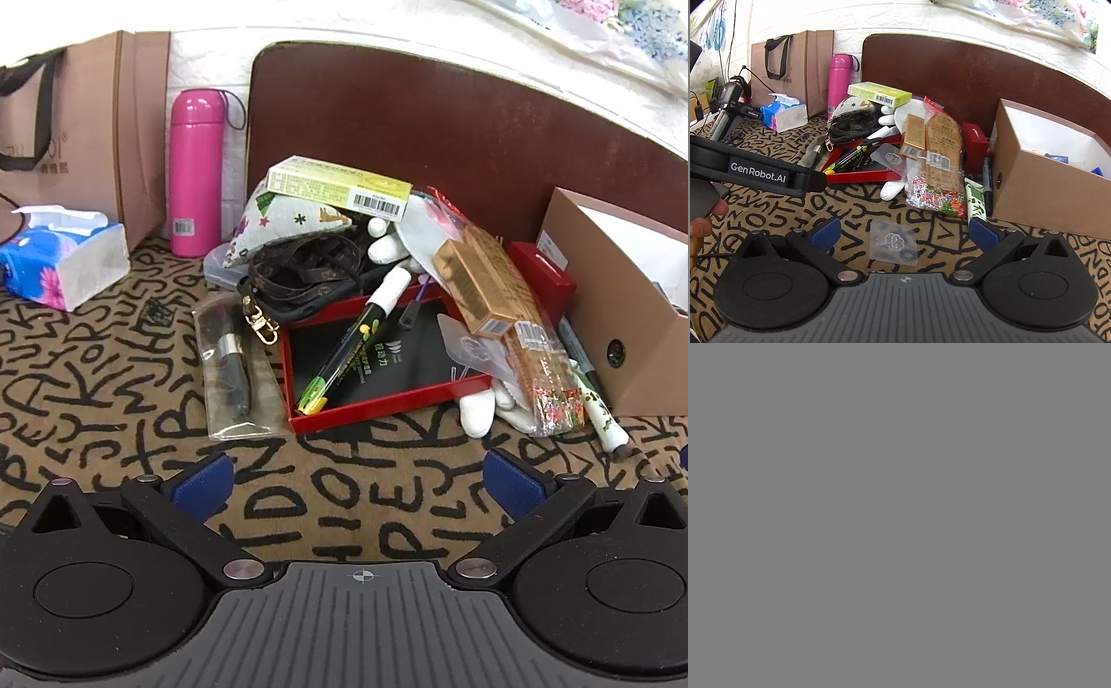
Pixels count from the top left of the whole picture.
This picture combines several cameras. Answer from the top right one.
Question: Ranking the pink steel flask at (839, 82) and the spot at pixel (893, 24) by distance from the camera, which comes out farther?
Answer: The pink steel flask at (839, 82) lies farther out.

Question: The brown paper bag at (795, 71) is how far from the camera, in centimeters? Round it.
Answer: 45 centimeters, roughly.

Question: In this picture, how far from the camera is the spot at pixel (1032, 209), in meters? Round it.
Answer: About 0.24 meters.

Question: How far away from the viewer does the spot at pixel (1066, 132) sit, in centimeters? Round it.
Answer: Estimated at 37 centimeters.

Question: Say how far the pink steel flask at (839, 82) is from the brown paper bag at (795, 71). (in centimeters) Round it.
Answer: Around 14 centimeters.

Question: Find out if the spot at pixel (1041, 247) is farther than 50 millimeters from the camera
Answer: Yes.

